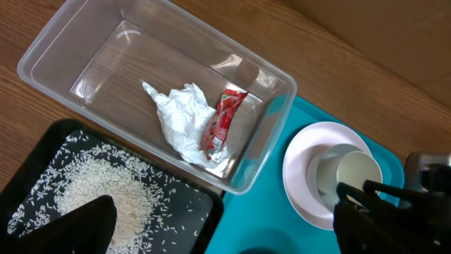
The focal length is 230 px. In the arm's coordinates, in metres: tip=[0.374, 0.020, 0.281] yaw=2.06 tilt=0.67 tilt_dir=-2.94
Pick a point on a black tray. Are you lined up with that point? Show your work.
Black tray: at (15, 194)
Going straight down, the gripper lands at: (185, 180)
Error right in the picture ≈ -0.233 m
Error up in the picture ≈ -0.021 m
Picture right, in the arm's axes = (cos(yaw), sin(yaw)) = (cos(2.06), sin(2.06)) = (-0.470, 0.883)
Picture up, in the arm's axes = (-sin(yaw), cos(yaw)) = (-0.883, -0.470)
Move = error right × picture right + error up × picture up = -0.233 × (-0.470, 0.883) + (-0.021) × (-0.883, -0.470) = (0.128, -0.196) m
Goal = tip + move = (0.374, 0.020) + (0.128, -0.196) = (0.502, -0.176) m
Length of the move = √(0.128² + (-0.196)²) = 0.234 m
Lined up (within 0.02 m)? 0.234 ≥ 0.02, so no
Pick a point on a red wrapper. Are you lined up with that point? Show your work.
Red wrapper: at (232, 97)
Going straight down, the gripper lands at: (185, 180)
Error right in the picture ≈ 0.073 m
Error up in the picture ≈ 0.140 m
Picture right, in the arm's axes = (cos(yaw), sin(yaw)) = (cos(2.06), sin(2.06)) = (-0.470, 0.883)
Picture up, in the arm's axes = (-sin(yaw), cos(yaw)) = (-0.883, -0.470)
Move = error right × picture right + error up × picture up = 0.073 × (-0.470, 0.883) + 0.140 × (-0.883, -0.470) = (-0.158, -0.001) m
Goal = tip + move = (0.374, 0.020) + (-0.158, -0.001) = (0.216, 0.019) m
Length of the move = √((-0.158)² + (-0.001)²) = 0.158 m
Lined up (within 0.02 m)? 0.158 ≥ 0.02, so no
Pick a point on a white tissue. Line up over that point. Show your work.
White tissue: at (185, 113)
Going straight down, the gripper lands at: (185, 180)
Error right in the picture ≈ -0.007 m
Error up in the picture ≈ 0.100 m
Picture right, in the arm's axes = (cos(yaw), sin(yaw)) = (cos(2.06), sin(2.06)) = (-0.470, 0.883)
Picture up, in the arm's axes = (-sin(yaw), cos(yaw)) = (-0.883, -0.470)
Move = error right × picture right + error up × picture up = -0.007 × (-0.470, 0.883) + 0.100 × (-0.883, -0.470) = (-0.085, -0.053) m
Goal = tip + move = (0.374, 0.020) + (-0.085, -0.053) = (0.289, -0.033) m
Length of the move = √((-0.085)² + (-0.053)²) = 0.100 m
Lined up before the move (within 0.02 m)? 0.100 ≥ 0.02, so no
